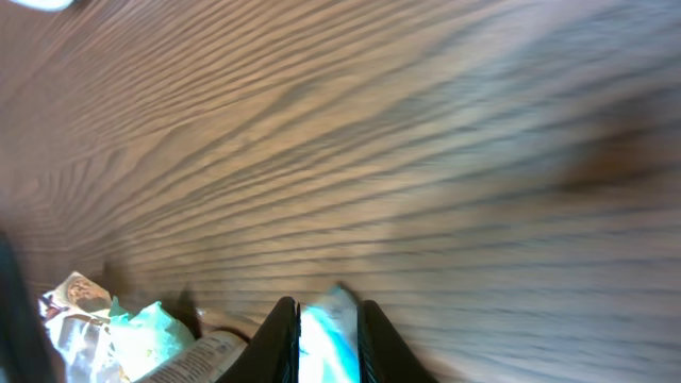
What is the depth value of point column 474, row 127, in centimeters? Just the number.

11.7

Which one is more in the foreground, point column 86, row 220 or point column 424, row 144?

point column 424, row 144

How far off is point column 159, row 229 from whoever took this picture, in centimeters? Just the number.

24.3

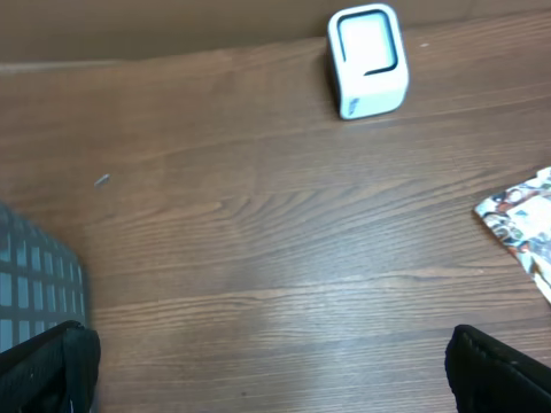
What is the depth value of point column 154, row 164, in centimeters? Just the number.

52.5

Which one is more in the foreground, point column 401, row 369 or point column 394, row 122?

point column 401, row 369

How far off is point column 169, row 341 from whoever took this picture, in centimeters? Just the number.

45.1

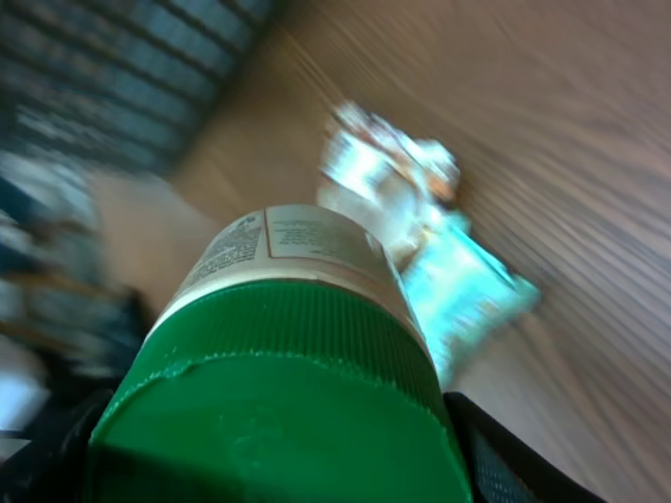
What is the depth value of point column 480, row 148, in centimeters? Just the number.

36.0

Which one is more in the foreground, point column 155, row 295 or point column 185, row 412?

point column 185, row 412

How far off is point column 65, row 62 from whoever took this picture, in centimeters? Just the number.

39.5

